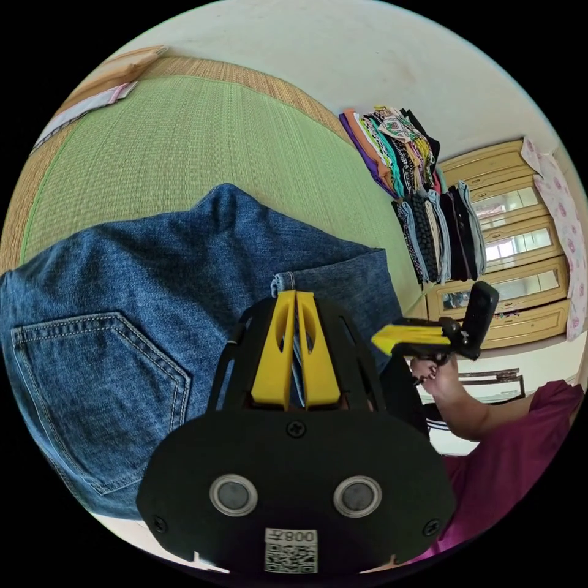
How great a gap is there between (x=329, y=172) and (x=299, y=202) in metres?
0.26

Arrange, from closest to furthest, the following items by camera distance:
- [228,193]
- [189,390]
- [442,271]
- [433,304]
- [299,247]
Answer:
1. [189,390]
2. [228,193]
3. [299,247]
4. [442,271]
5. [433,304]

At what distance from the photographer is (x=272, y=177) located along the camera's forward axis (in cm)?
33.5

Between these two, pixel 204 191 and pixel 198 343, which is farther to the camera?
pixel 204 191

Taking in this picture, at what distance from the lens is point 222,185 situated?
215mm

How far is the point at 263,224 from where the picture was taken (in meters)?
0.27

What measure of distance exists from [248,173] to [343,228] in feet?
1.00

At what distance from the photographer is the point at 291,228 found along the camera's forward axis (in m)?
0.32

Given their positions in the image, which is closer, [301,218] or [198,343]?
[198,343]

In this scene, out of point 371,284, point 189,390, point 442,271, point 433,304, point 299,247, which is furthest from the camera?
point 433,304

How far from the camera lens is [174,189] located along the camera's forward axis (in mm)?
201

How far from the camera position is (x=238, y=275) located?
0.24 meters

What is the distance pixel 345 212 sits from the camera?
0.51 m

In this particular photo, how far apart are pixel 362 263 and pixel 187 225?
0.40 meters

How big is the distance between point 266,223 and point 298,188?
7.43 inches

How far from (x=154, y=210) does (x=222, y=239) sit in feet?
0.39

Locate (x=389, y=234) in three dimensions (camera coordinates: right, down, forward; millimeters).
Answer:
(460, -324, 757)

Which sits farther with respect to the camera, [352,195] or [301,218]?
[352,195]

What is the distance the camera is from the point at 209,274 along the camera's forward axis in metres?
0.22

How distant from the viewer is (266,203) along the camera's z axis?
0.32 m

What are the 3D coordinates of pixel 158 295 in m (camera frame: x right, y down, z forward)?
(-0.148, -0.004, 0.146)

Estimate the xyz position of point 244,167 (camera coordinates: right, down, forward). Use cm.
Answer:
(-11.4, -27.7, 29.0)

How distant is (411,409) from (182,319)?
635mm
